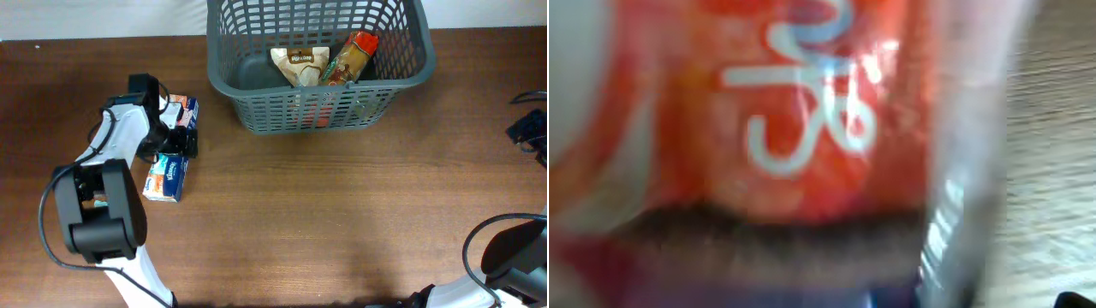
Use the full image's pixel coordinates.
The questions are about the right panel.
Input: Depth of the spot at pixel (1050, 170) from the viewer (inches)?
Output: The depth is 4.4 in.
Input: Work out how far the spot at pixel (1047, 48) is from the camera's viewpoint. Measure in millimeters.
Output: The spot at pixel (1047, 48) sits about 102 mm away.
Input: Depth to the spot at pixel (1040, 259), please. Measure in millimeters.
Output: Roughly 122 mm.
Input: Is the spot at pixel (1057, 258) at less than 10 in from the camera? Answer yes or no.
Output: Yes
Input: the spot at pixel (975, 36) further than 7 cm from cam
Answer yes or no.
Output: Yes
